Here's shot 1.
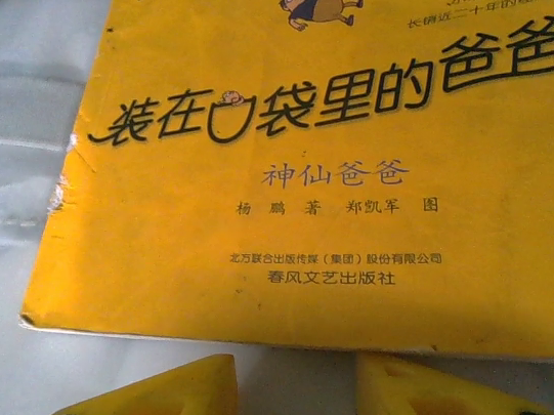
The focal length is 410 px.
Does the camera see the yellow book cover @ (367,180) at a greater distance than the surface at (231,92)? no
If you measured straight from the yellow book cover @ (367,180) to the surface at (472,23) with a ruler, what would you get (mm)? 43 mm
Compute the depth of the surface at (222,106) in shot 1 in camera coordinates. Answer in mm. 106 mm
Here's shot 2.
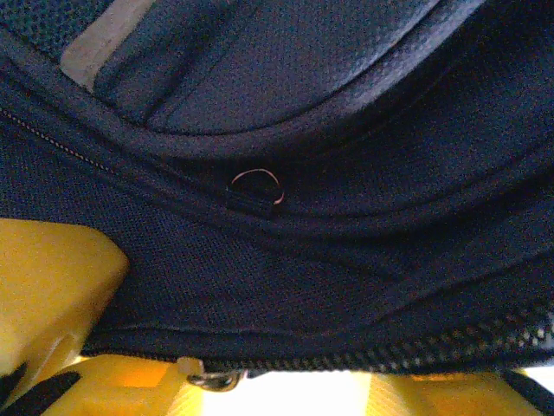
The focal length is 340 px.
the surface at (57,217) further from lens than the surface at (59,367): yes
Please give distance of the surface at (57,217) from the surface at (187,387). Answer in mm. 61 mm
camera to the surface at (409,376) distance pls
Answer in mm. 60 mm
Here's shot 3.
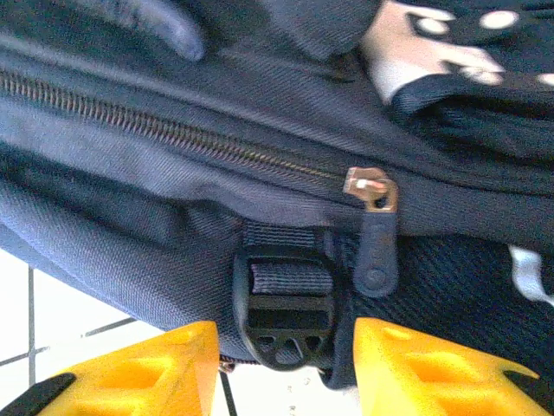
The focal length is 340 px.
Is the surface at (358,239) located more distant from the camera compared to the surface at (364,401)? yes
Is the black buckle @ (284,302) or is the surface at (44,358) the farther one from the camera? the surface at (44,358)
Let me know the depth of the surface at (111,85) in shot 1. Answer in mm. 121 mm
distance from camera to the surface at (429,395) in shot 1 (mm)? 68 mm
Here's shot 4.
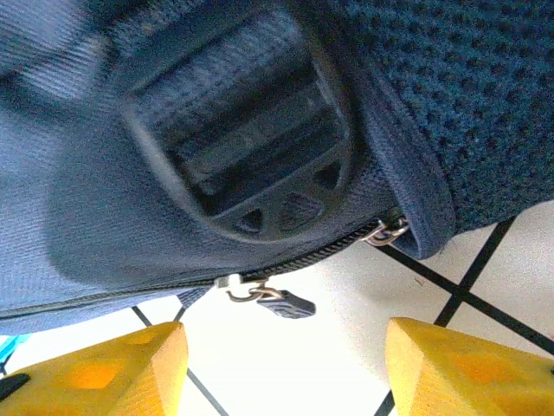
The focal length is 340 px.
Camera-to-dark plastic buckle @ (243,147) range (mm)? 59 mm
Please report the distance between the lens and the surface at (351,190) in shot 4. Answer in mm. 71 mm
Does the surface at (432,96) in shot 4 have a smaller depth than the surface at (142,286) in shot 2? yes
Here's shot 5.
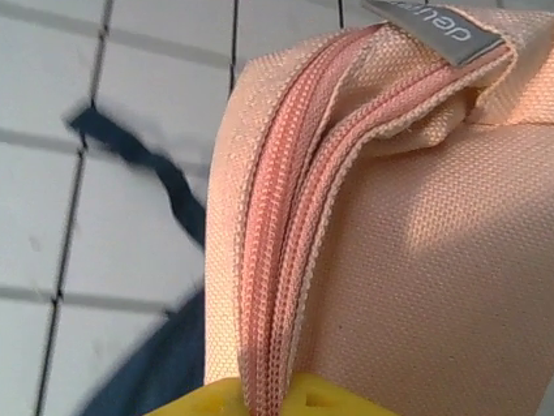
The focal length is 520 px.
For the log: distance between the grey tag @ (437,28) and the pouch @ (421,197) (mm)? 36 mm
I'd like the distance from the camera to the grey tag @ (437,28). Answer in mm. 90 mm
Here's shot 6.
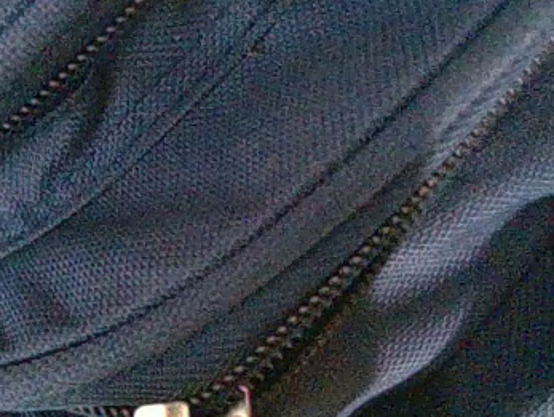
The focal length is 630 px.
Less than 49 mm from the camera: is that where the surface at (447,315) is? no
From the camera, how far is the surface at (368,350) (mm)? 113 mm
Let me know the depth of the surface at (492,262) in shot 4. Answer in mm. 122 mm
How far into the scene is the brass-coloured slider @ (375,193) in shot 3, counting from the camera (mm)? 106 mm
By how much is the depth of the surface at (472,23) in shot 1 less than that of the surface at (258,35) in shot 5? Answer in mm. 341 mm
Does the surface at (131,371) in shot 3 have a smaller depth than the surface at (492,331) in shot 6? yes
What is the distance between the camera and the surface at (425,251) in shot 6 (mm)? 110 mm
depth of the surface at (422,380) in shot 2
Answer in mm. 61 mm
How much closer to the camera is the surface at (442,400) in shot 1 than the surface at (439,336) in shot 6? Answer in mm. 49 mm
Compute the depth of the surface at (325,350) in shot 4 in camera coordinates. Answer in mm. 140 mm
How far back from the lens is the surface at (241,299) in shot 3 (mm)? 105 mm
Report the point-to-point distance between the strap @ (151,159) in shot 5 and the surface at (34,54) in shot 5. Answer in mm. 110 mm
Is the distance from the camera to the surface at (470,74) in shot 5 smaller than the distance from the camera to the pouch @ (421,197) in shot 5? yes
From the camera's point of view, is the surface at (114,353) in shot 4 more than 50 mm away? yes
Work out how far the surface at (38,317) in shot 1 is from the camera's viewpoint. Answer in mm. 100 mm
